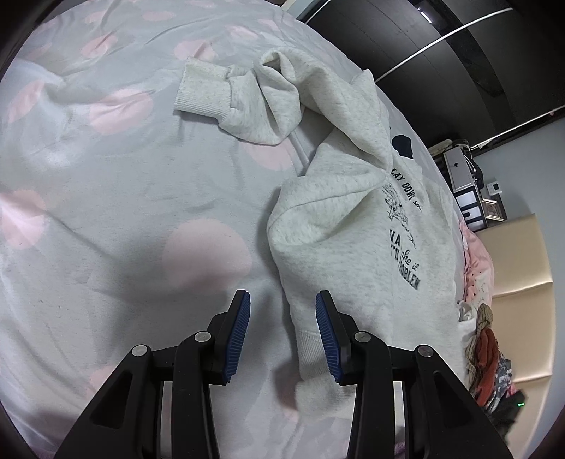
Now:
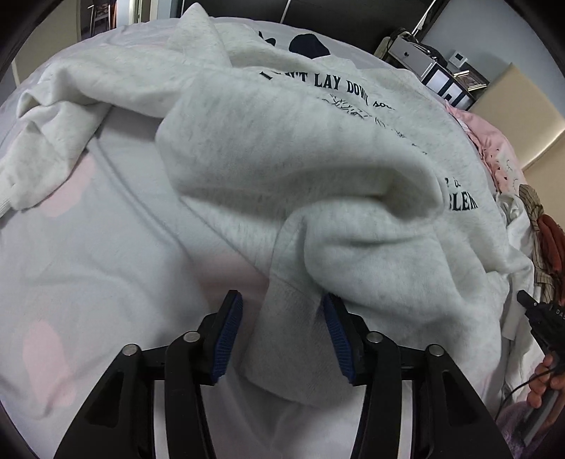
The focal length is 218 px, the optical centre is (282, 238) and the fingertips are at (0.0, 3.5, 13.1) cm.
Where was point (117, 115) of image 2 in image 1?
[309, 124]
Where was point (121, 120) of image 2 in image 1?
[313, 130]
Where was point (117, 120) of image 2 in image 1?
[309, 128]
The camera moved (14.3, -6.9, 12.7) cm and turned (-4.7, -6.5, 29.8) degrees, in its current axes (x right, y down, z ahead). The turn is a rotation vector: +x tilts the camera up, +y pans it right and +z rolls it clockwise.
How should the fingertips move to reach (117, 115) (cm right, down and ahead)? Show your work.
Match in image 1: (309, 124)
Lens distortion: too large to triangulate
Estimated depth ≈ 13.8 cm
Right of the camera ≈ -15.7 cm
Down from the camera ≈ -11.8 cm
Offset = (right, down, depth) − fingertips = (-15.7, -11.8, 13.8) − (0.0, 3.5, 13.1) = (-15.7, -15.3, 0.7) cm
Between the fingers? no
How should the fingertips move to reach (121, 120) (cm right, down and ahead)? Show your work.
Match in image 1: (313, 130)
Lens distortion: too large to triangulate
Estimated depth ≈ 13.7 cm
Right of the camera ≈ -14.8 cm
Down from the camera ≈ -10.9 cm
Offset = (right, down, depth) − fingertips = (-14.8, -10.9, 13.7) − (0.0, 3.5, 13.1) = (-14.8, -14.4, 0.6) cm
Between the fingers? no
